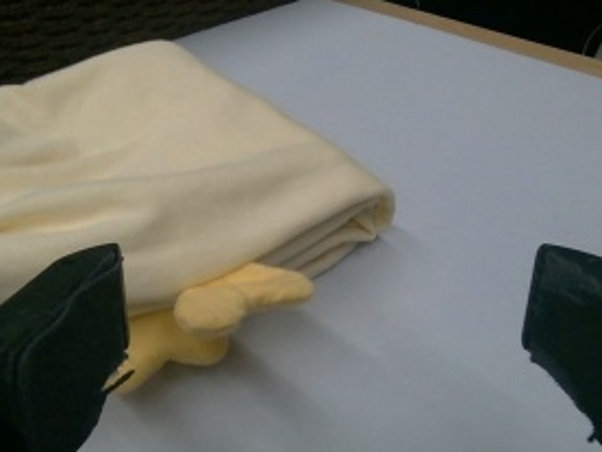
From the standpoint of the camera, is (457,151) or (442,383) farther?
(457,151)

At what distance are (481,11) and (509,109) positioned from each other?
62.88 inches

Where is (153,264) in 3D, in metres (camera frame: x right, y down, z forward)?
(-0.046, 0.012, 0.144)

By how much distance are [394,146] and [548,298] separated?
0.686 ft

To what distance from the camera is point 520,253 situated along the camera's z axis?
22.3 cm

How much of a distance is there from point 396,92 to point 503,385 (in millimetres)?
230

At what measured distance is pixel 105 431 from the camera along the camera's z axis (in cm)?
15.0

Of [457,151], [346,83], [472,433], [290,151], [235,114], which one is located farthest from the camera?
[346,83]

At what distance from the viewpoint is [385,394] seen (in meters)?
0.166

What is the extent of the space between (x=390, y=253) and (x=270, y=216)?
72 mm

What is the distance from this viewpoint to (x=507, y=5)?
1586 mm

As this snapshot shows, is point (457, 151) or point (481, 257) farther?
point (457, 151)

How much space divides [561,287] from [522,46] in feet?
1.518

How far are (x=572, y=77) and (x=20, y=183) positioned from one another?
0.390 meters

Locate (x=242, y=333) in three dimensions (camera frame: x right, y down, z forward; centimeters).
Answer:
(-2.3, 4.2, 18.1)

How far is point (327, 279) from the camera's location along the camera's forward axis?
0.205 m

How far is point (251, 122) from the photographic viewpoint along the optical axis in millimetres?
212

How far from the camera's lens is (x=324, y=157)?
19.5 centimetres

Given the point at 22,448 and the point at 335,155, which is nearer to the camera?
the point at 22,448

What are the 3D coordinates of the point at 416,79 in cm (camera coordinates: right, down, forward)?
(8.6, -11.0, 36.0)

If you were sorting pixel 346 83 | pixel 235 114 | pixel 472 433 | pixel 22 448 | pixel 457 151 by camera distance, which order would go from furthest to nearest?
pixel 346 83
pixel 457 151
pixel 235 114
pixel 472 433
pixel 22 448

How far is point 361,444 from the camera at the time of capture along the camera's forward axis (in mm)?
152

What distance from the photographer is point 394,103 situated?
0.329 m
